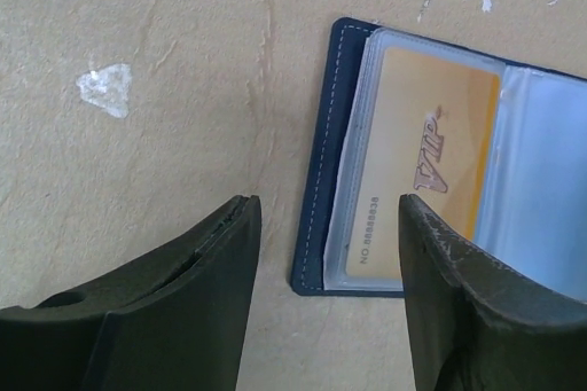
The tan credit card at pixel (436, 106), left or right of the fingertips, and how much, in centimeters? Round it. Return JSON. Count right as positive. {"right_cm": 4}
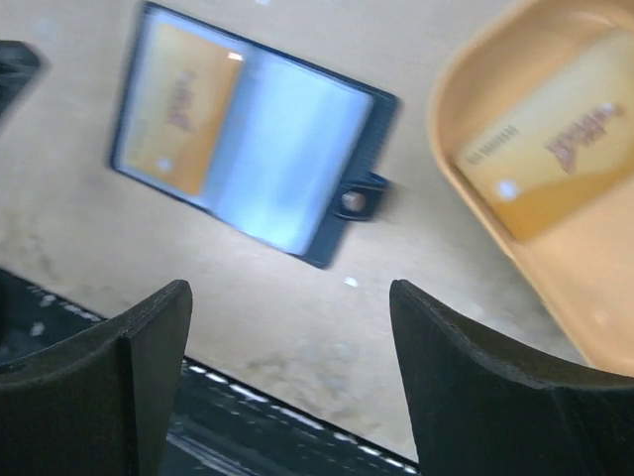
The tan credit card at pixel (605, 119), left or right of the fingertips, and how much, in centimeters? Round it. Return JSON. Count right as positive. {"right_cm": 14}
